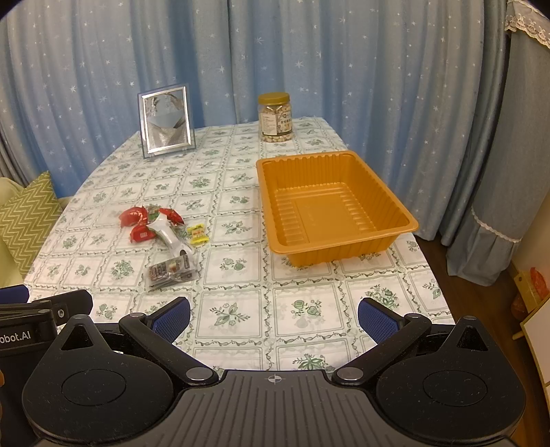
(1) Along the camera's optical axis, how much farther is the point at (172,85) than the point at (408,270)? Tell me briefly.
Solution: 11.4 inches farther.
(2) What's the camera's distance to the point at (320,340)? Tell me briefly.
Solution: Close to 11.4 inches.
(3) Please tell me the depth of the point at (73,152) as seen from the camera. Tell me briefly.
Solution: 37.6 inches from the camera.
(4) I need the actual distance from the point at (408,270) to the point at (452,56), not the on-screen one. Tell me briefly.
Solution: Straight line: 45.1 inches.
